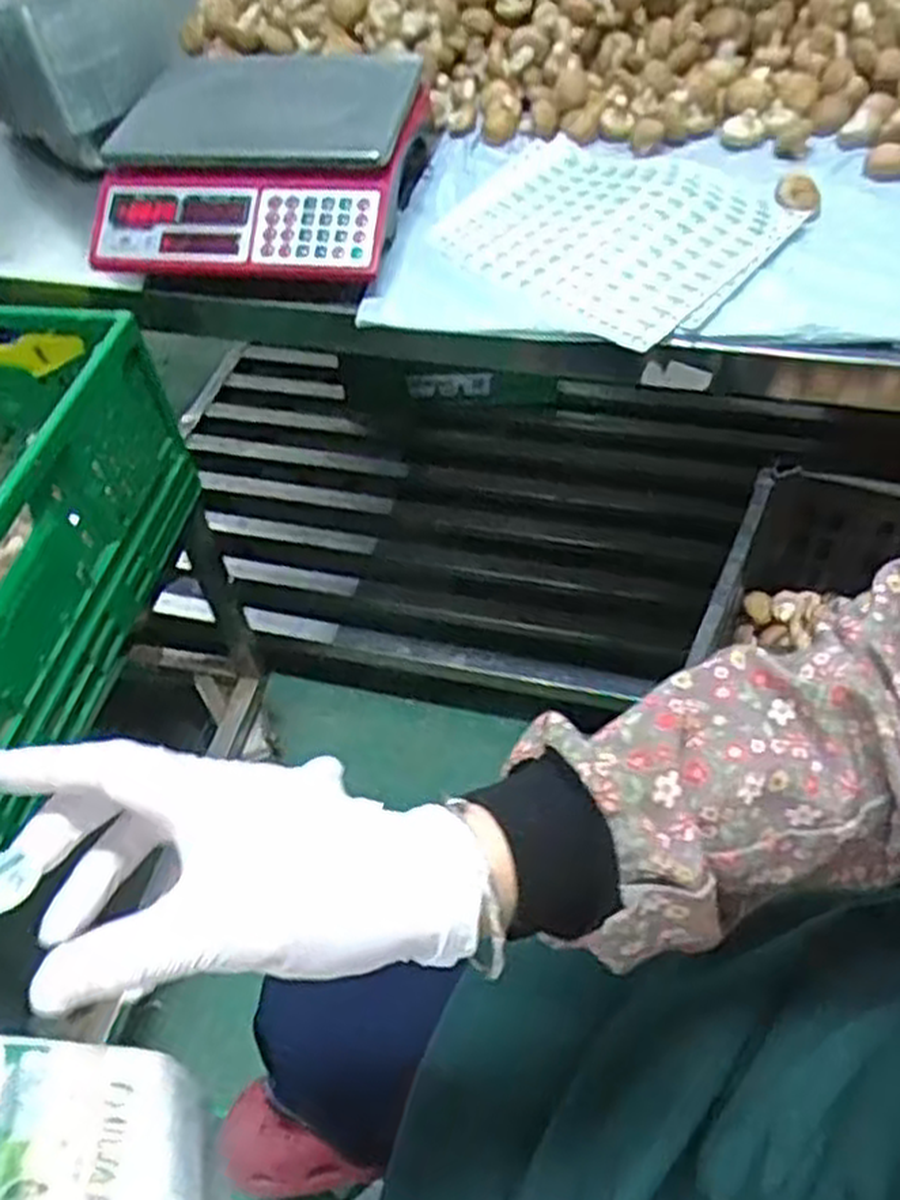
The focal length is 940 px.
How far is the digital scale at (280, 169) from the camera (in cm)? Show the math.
Opposite edges: (101, 154), (411, 154)
True span: about 31.8 cm
Apparent span = 411 - 101 = 310 px
Distance = focal length * true span / apparent span = 940 * 31.8 / 310 = 96.4 cm
